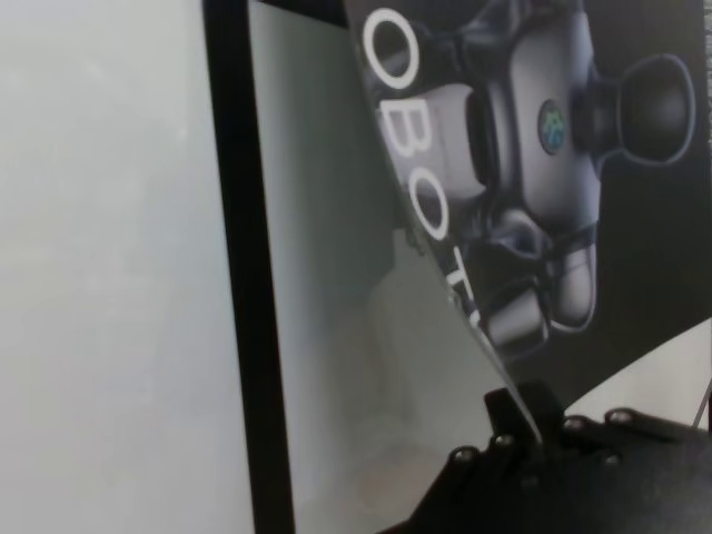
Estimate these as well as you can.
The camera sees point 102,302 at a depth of 13 cm.
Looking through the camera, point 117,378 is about 14 cm away.
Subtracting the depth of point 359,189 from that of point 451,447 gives 6 cm.
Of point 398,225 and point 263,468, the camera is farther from point 398,225.
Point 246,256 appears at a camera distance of 17 cm.
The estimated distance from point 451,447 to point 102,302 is 17 cm.
